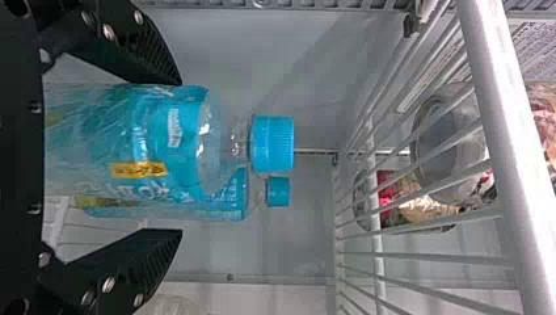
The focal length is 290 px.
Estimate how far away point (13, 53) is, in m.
0.071
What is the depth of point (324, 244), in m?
0.426
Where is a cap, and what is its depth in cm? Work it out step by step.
Pixel: (270, 147)
Endpoints: (272, 116), (272, 171)
Size in pixels = 171 − 116 = 55 px
Real size ≈ 3.0 cm
Depth = focal length × real size ÷ size in pixels = 290 × 3.0 ÷ 55 = 15.8 cm
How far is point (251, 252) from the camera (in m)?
0.425
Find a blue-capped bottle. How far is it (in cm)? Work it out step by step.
Pixel: (252, 193)
Endpoints: (110, 217), (288, 185)
Size in pixels = √((288 − 110)² + (217 − 185)²) = 181 px
Real size ≈ 18.7 cm
Depth = focal length × real size ÷ size in pixels = 290 × 18.7 ÷ 181 = 30.0 cm
